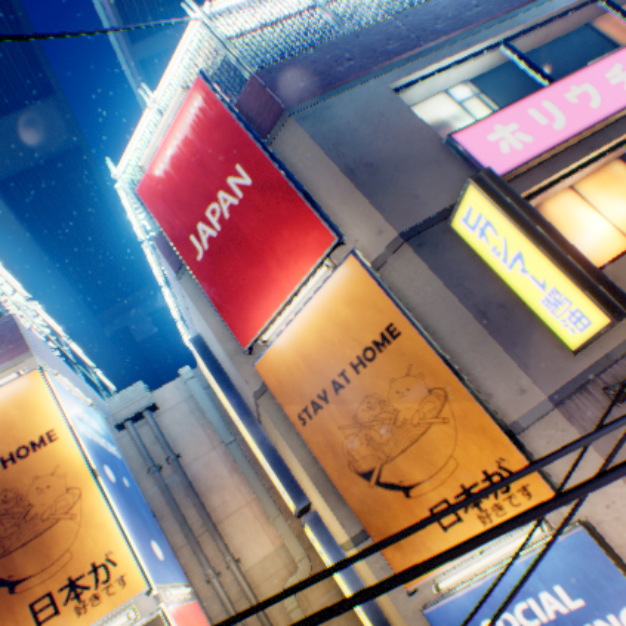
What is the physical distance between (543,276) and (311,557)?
26.0 feet

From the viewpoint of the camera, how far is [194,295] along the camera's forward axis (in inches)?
368

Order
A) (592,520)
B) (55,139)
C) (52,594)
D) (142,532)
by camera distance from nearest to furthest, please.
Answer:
(592,520) < (52,594) < (142,532) < (55,139)

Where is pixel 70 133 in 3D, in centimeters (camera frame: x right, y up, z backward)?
(-1046, 756, -2134)

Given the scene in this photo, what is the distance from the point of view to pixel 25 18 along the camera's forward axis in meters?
17.6

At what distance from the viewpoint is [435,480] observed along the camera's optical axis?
20.9 ft

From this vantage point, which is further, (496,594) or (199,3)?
(199,3)

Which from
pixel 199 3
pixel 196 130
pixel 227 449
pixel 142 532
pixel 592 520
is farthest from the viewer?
pixel 199 3

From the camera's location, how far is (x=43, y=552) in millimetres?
6840

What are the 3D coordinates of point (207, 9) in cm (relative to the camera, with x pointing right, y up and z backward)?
(-196, 557, -953)

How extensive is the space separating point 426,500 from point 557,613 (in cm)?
199

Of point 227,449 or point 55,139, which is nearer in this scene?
point 227,449

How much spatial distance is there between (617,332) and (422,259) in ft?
9.06

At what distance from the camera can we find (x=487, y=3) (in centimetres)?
992

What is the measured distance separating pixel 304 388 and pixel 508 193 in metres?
4.04

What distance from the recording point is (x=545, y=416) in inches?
231

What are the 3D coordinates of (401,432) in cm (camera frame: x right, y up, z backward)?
(128, -175, -667)

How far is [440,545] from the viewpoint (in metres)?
6.30

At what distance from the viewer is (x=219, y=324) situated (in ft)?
29.4

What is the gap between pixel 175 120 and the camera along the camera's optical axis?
9.38 meters

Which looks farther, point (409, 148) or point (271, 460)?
point (271, 460)

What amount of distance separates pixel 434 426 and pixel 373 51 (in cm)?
675

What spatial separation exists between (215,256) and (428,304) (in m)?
4.05
